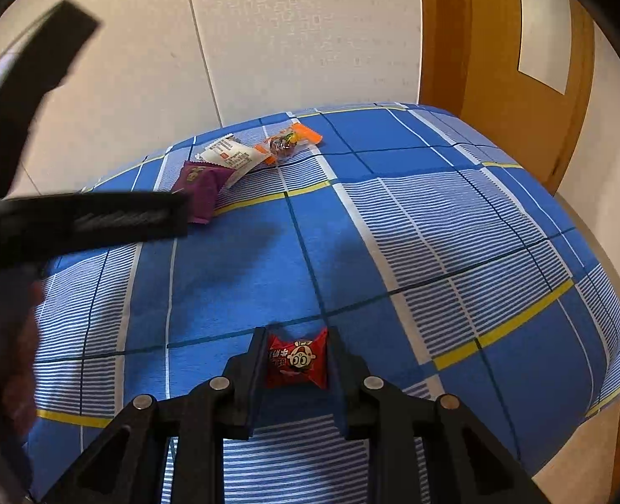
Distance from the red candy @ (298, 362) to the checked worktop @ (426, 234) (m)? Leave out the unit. 0.124
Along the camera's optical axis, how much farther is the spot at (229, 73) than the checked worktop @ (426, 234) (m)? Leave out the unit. 0.126
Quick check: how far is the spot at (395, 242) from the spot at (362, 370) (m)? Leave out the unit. 0.099
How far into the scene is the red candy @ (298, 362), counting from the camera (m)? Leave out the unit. 0.100
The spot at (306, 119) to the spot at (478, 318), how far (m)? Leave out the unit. 0.286
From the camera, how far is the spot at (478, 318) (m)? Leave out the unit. 0.123
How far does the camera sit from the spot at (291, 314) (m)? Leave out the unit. 0.136
